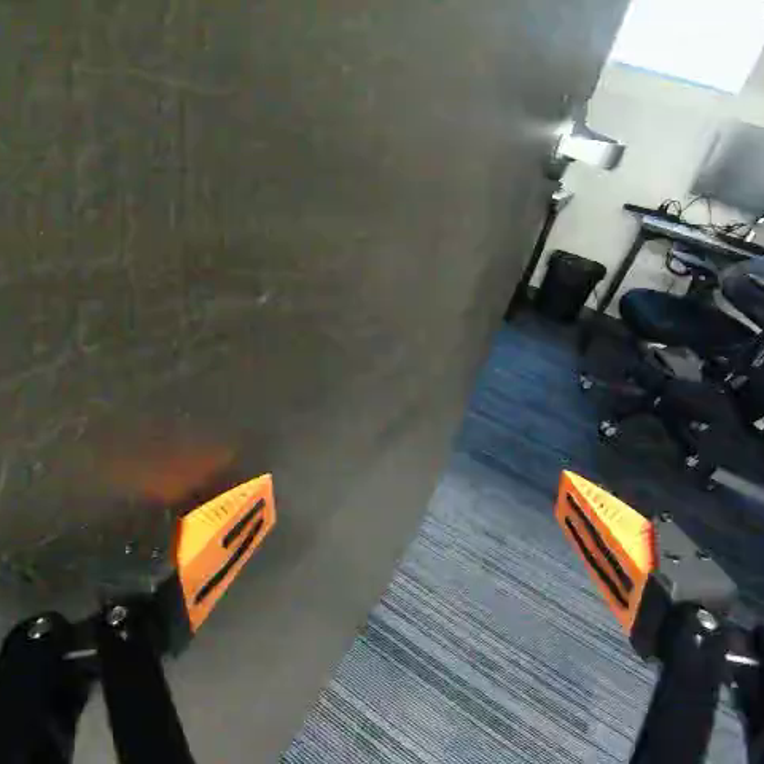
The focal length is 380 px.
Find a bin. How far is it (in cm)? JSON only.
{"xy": [569, 285], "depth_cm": 250.2}
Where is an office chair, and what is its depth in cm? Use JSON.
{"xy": [752, 304], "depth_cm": 143.0}
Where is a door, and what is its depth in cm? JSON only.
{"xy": [204, 209], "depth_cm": 10.6}
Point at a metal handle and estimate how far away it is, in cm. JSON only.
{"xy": [588, 152], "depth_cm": 38.8}
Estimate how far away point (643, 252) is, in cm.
238.1
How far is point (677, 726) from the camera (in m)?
0.080
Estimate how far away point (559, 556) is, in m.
1.179
